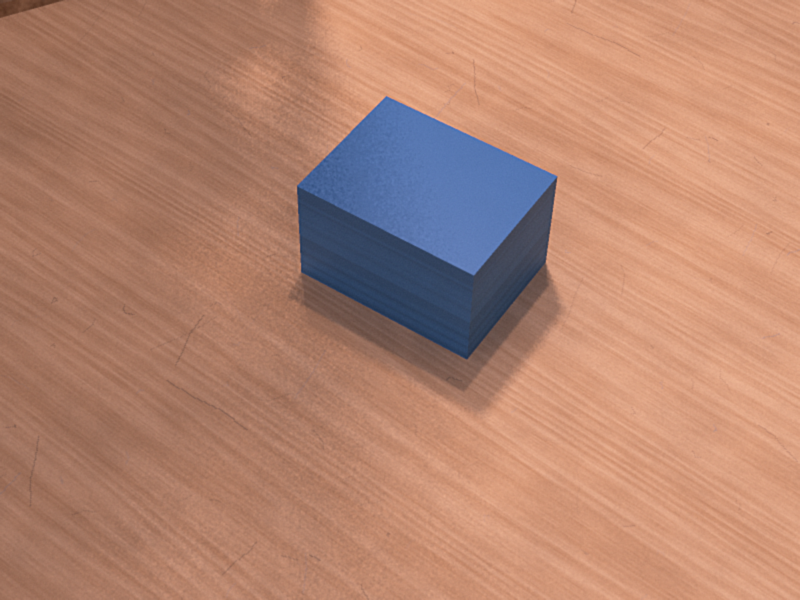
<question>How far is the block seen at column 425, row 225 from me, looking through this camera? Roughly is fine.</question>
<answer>16 inches</answer>
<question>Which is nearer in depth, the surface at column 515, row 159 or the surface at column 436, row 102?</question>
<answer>the surface at column 515, row 159</answer>
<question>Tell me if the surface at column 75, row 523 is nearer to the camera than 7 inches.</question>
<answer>no</answer>
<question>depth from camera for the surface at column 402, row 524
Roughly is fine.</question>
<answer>15 inches</answer>
